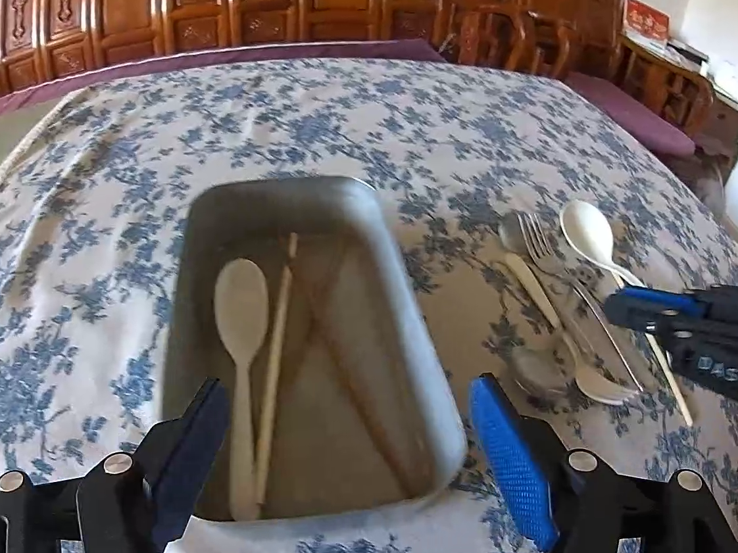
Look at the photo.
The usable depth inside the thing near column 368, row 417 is 4.9 centimetres.
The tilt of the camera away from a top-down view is 44 degrees.
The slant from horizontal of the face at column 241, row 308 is 20 degrees.
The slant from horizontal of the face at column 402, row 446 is 2 degrees.
